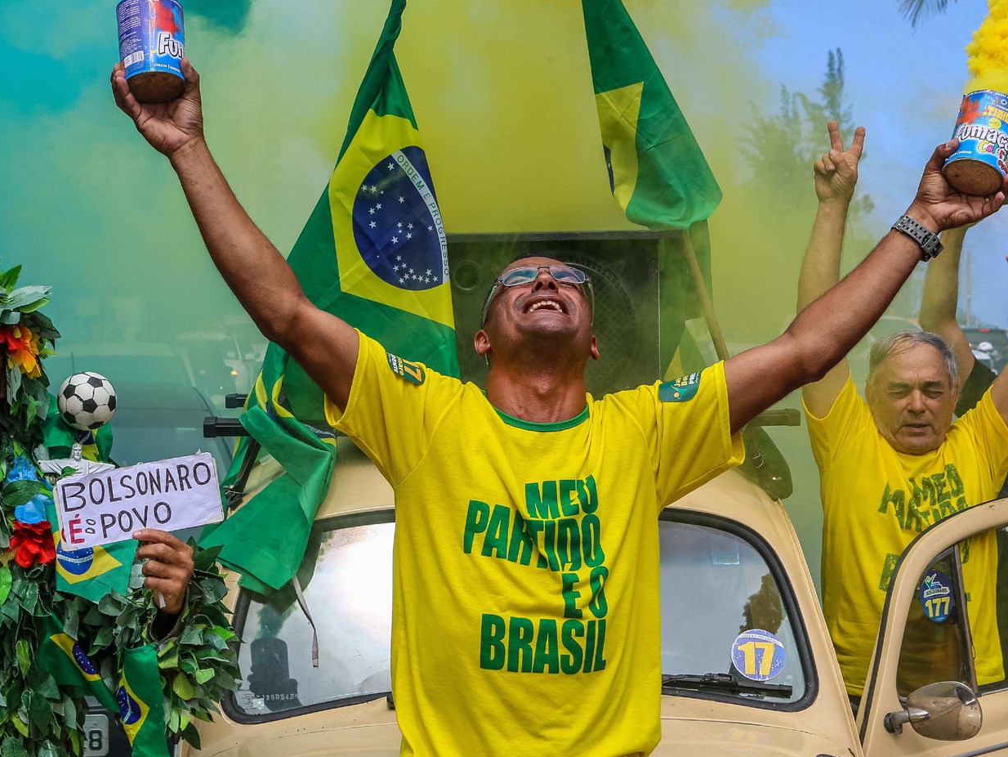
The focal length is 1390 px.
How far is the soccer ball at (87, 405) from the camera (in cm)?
352.3
